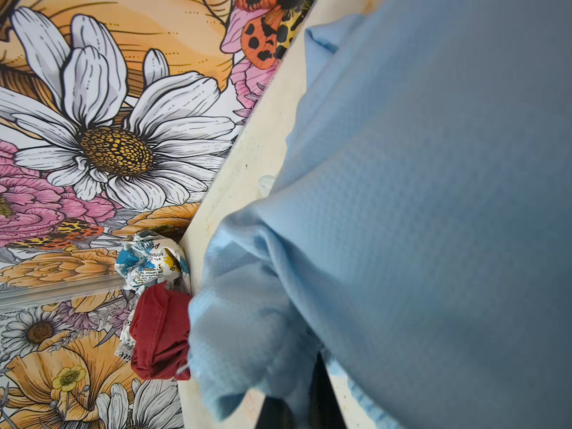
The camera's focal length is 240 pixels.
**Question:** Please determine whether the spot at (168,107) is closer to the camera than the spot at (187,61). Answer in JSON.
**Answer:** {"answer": false}

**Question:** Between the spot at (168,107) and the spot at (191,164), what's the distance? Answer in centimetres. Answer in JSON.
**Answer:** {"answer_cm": 12}

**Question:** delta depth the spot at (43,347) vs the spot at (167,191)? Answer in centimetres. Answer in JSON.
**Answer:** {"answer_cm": 22}

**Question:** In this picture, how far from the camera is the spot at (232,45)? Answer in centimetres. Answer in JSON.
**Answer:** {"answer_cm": 26}

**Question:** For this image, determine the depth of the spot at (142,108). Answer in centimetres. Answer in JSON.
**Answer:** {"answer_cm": 29}

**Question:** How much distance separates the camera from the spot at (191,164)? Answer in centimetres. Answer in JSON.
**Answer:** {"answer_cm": 41}

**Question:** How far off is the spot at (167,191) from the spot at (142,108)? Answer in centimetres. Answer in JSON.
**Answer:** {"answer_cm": 19}

